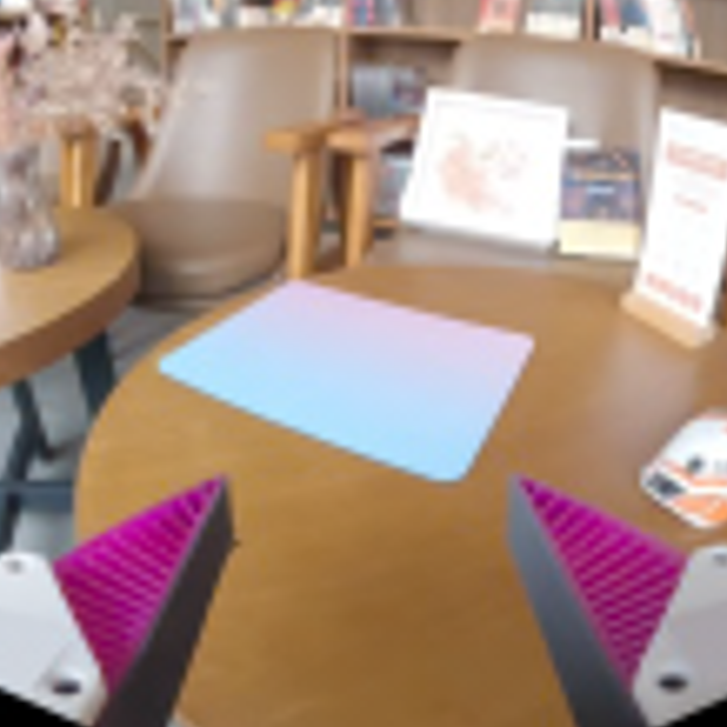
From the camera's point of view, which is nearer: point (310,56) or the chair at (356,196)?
The chair at (356,196)
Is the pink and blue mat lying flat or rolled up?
Lying flat
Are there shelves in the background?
Yes, there are shelves behind the chairs.
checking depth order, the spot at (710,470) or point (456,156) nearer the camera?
The spot at (710,470)
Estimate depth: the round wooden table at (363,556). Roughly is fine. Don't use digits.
Thirty-two centimetres
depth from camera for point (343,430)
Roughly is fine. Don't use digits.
Forty-one centimetres
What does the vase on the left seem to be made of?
It seems to be made of glass.
